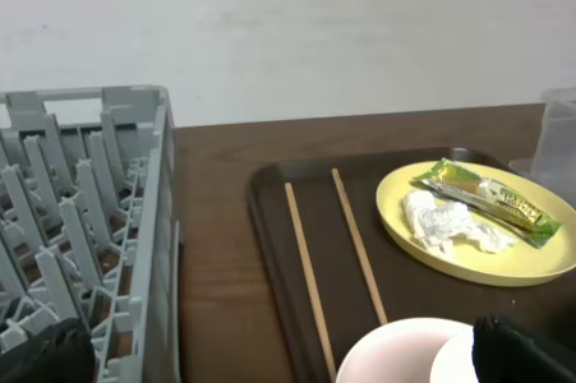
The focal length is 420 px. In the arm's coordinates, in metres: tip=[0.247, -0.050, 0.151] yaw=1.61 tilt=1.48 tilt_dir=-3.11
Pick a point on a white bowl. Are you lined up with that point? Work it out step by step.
White bowl: at (402, 372)
Where the gripper would land if lowered straight down: below the image
Gap right in the image: about 0.075 m
Gap up in the image: about 0.083 m
Image right, in the arm's axes = (cos(yaw), sin(yaw)) = (cos(1.61), sin(1.61)) = (-0.039, 0.999)
Image up, in the arm's axes = (-sin(yaw), cos(yaw)) = (-0.999, -0.039)
Move = gap right * image right + gap up * image up = 0.075 * (-0.039, 0.999) + 0.083 * (-0.999, -0.039) = (-0.086, 0.072) m
New position = tip + move = (0.247, -0.050) + (-0.086, 0.072) = (0.161, 0.022) m
Distance to move = sqrt((-0.086)^2 + 0.072^2) = 0.112 m
Lined up (within 0.02 m)? 0.112 >= 0.02, so no
